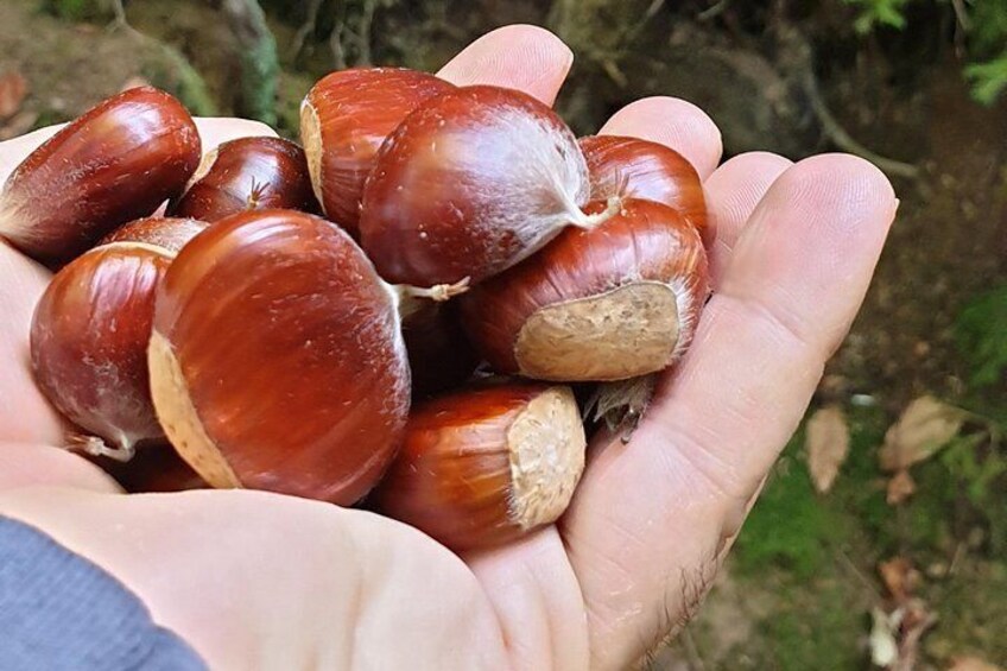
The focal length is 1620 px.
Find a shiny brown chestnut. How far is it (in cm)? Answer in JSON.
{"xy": [279, 358], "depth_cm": 17.4}
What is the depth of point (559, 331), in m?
0.193
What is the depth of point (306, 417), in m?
0.176
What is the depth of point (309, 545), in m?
0.162
